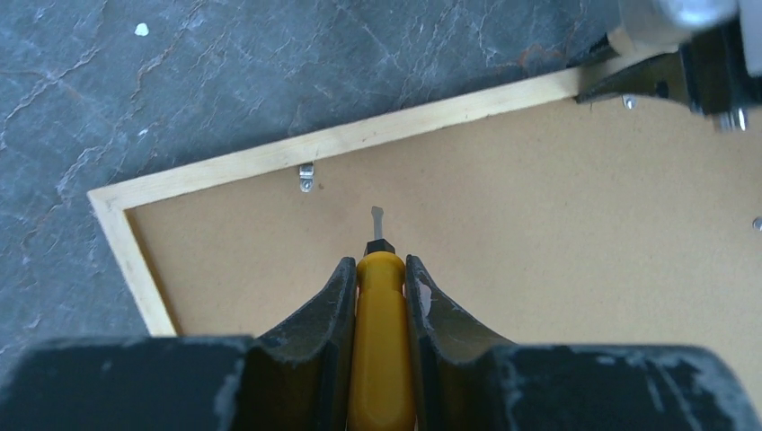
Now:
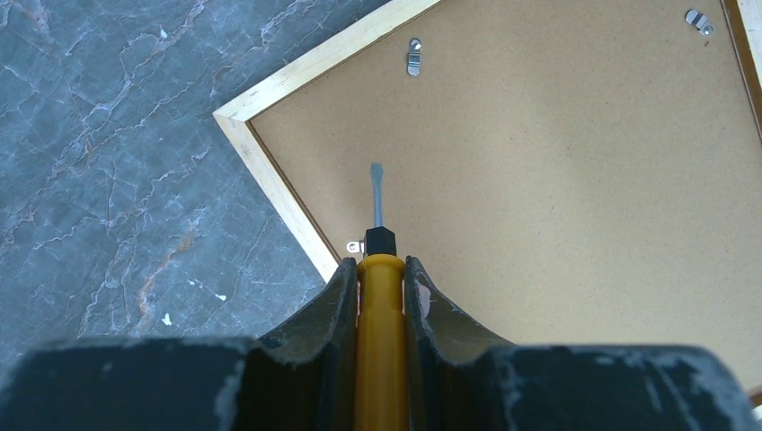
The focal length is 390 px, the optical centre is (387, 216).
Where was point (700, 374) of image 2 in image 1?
on the gripper
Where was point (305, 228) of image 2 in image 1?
hidden
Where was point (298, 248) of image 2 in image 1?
hidden
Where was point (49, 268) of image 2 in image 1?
out of view
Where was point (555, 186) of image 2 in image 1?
hidden
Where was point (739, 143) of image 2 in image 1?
[619, 193]
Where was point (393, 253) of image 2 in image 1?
on the gripper
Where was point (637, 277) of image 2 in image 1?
hidden
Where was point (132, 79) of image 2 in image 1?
out of view
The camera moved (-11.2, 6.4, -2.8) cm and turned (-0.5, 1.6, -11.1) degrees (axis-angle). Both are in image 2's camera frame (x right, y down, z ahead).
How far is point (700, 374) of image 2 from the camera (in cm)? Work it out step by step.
Match in image 1: it moves with the camera, so can't triangulate
Estimated depth ≈ 3.3 cm
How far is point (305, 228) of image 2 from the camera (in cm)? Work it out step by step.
Match in image 1: hidden, so can't triangulate
Estimated depth ≈ 27.6 cm
